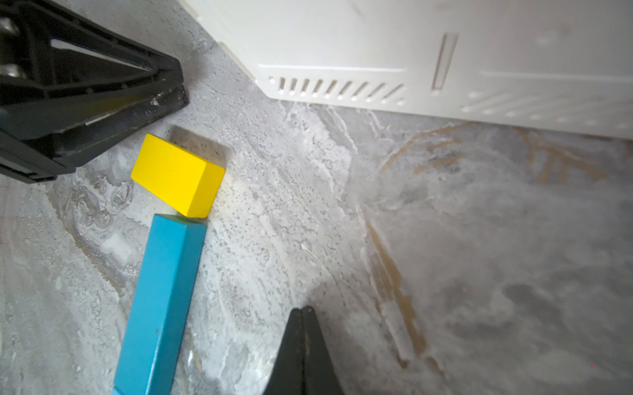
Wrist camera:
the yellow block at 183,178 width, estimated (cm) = 3.0
